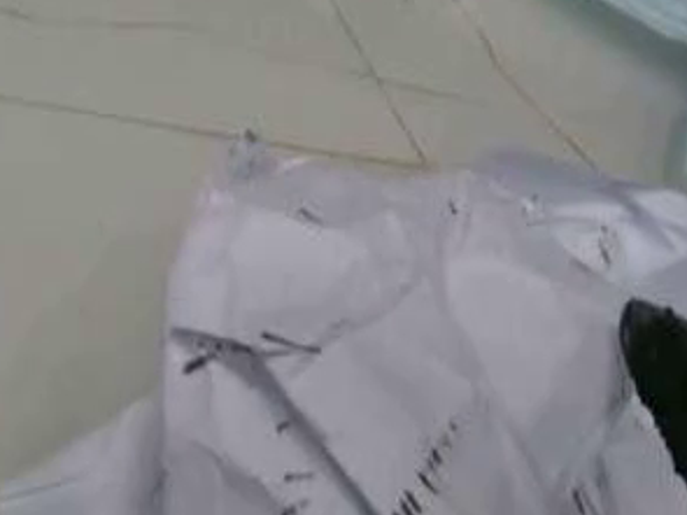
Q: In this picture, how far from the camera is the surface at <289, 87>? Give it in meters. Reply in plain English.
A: The range from the camera to the surface at <289, 87> is 0.231 m.
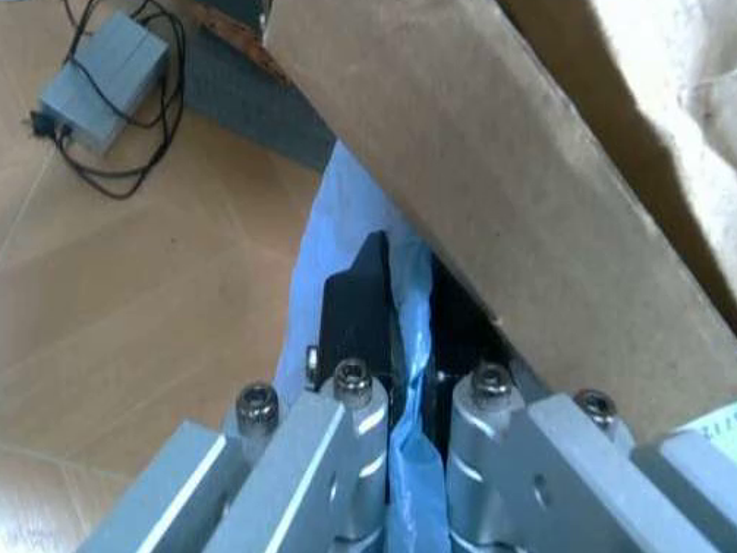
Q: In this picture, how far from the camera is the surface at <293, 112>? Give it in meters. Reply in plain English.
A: The range from the camera to the surface at <293, 112> is 1.013 m.
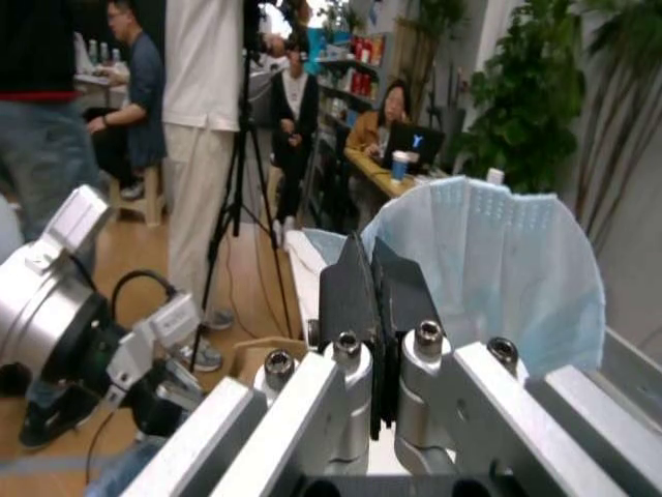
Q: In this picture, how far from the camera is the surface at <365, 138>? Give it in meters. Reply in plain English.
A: The range from the camera to the surface at <365, 138> is 2.542 m.
